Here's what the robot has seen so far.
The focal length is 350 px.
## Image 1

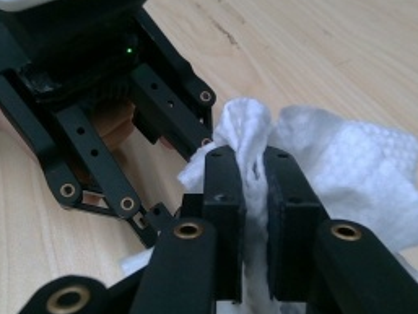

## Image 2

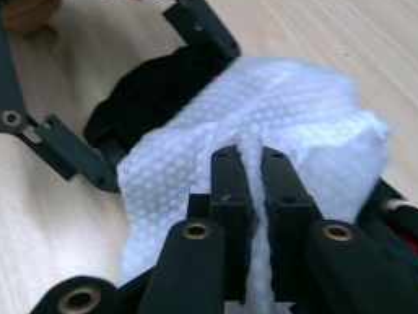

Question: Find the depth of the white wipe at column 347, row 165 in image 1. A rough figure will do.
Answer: 100 millimeters.

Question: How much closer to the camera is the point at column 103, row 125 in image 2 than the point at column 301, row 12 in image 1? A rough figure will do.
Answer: 202 millimeters.

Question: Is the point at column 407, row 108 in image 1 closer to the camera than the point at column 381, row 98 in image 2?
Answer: Nope.

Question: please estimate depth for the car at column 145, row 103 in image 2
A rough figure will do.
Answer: 147 millimeters.

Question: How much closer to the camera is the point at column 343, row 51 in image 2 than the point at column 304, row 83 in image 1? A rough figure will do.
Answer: 72 millimeters.

